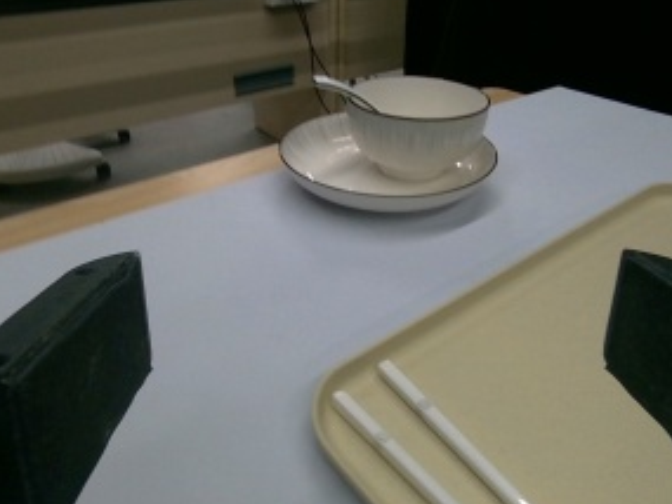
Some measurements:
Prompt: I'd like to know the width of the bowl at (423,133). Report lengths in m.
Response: 0.103

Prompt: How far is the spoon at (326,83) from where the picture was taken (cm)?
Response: 39.0

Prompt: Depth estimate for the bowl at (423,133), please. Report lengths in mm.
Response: 367

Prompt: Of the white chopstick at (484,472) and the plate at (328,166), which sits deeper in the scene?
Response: plate

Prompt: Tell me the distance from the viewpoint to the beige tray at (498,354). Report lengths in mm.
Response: 262

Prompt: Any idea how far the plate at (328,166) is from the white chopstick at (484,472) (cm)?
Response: 29.5

